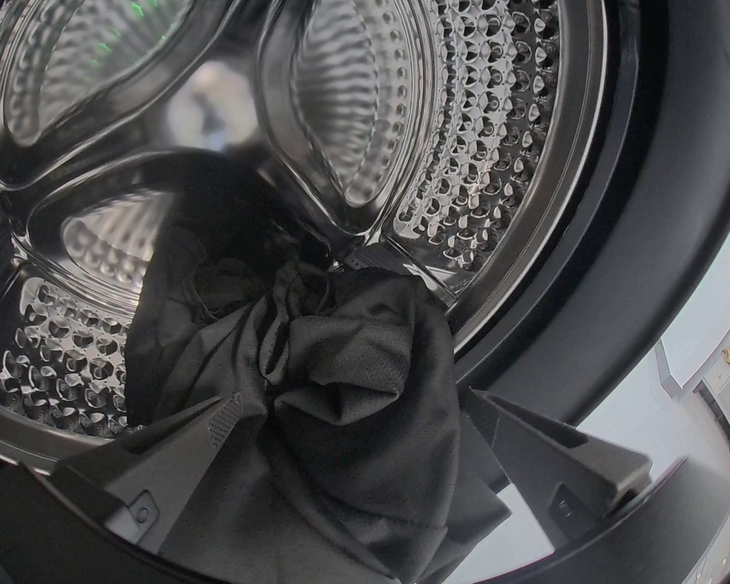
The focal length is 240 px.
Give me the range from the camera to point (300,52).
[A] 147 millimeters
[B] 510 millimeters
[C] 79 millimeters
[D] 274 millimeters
[A] 147 millimeters
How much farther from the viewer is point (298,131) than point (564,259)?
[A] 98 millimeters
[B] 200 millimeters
[A] 98 millimeters
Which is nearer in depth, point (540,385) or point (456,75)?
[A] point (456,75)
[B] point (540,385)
[B] point (540,385)
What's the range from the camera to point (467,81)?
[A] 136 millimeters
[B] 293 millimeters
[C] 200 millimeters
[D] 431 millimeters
[C] 200 millimeters
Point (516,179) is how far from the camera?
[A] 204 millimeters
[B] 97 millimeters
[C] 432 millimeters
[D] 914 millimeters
[A] 204 millimeters
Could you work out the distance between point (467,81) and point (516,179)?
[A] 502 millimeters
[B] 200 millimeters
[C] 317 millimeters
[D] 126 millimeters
[D] 126 millimeters
